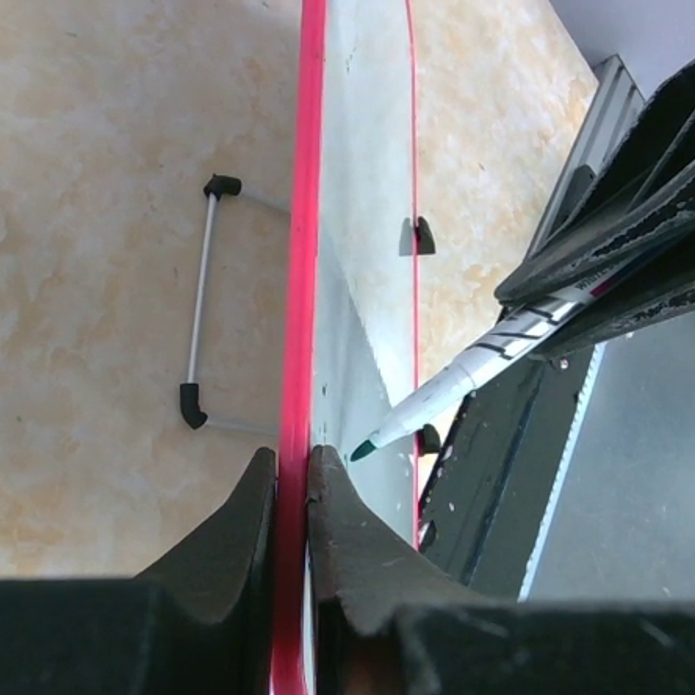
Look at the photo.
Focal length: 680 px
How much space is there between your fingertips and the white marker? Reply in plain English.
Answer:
approx 70 millimetres
